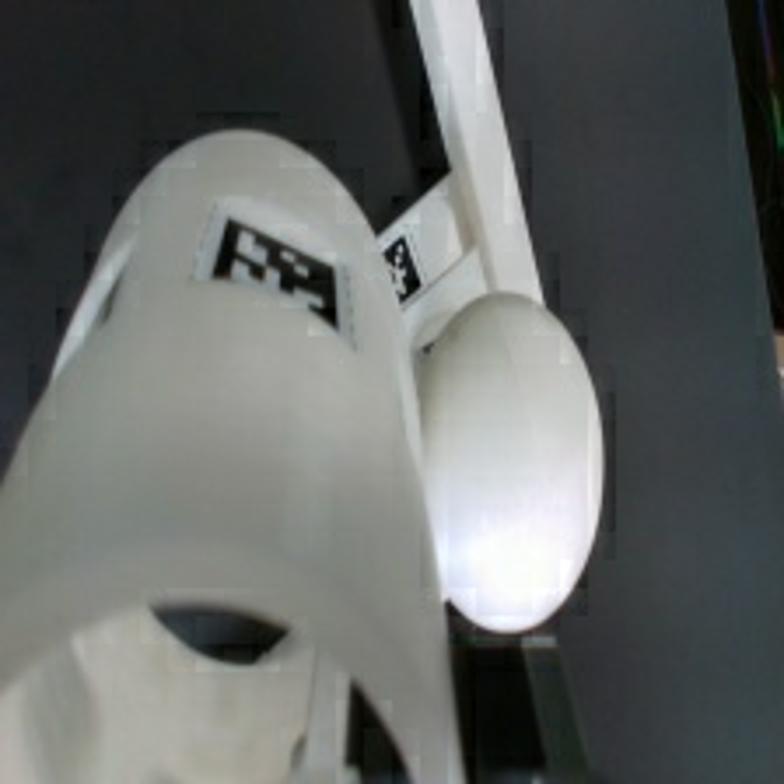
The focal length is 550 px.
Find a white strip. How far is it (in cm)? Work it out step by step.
Pixel: (453, 40)
Edges: (450, 156), (505, 143)
Span in the image = √((505 - 450)² + (156 - 143)²) = 57 px
Real span ≈ 2.7 cm
Depth = focal length × real span / span in the image = 550 × 2.7 / 57 = 26.1 cm
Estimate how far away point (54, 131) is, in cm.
25.2
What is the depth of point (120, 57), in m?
0.255
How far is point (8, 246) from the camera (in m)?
0.252
